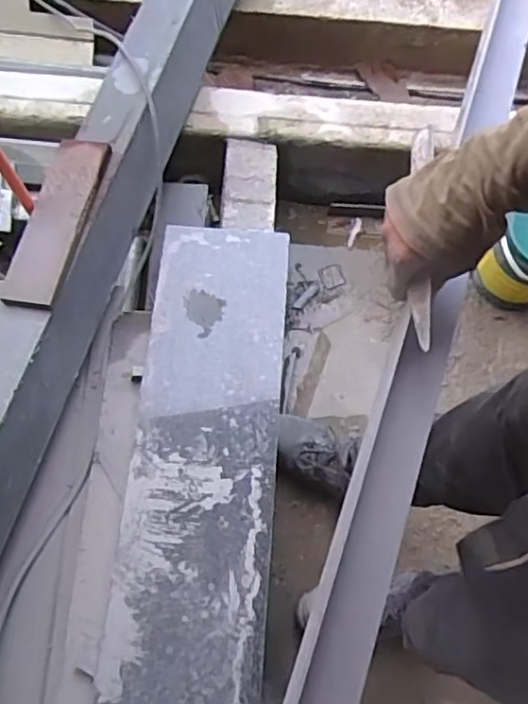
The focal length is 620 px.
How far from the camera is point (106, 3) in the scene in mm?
1407

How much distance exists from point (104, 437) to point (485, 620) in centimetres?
67.0

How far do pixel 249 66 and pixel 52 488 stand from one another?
1113 millimetres

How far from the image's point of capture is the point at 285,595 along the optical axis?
1259 mm

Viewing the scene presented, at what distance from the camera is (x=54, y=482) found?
3.384 ft

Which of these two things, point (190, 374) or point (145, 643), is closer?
point (145, 643)

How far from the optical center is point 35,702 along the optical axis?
3.112 ft

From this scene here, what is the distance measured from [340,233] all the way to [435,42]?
0.54 m

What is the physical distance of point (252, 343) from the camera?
1.09 metres

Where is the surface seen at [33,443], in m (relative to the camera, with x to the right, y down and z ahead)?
(-0.362, 0.144, 0.951)

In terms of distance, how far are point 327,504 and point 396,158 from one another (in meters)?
0.76

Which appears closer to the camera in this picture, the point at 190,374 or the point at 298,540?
the point at 190,374

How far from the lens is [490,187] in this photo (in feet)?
1.53

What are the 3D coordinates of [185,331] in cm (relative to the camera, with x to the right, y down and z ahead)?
(-13.9, -3.7, 108.1)

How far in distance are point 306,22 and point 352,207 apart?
1.508 ft

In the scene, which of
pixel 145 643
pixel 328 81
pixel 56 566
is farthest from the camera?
pixel 328 81

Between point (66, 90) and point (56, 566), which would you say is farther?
point (66, 90)

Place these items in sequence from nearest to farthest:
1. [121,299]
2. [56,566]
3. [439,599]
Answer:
[439,599]
[56,566]
[121,299]

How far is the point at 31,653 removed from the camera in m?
0.97

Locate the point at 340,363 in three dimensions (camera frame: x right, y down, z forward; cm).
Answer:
(16.9, 2.5, 139.0)

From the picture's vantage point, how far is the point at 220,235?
3.770 ft

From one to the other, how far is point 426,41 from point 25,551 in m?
1.46

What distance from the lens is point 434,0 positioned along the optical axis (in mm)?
1538
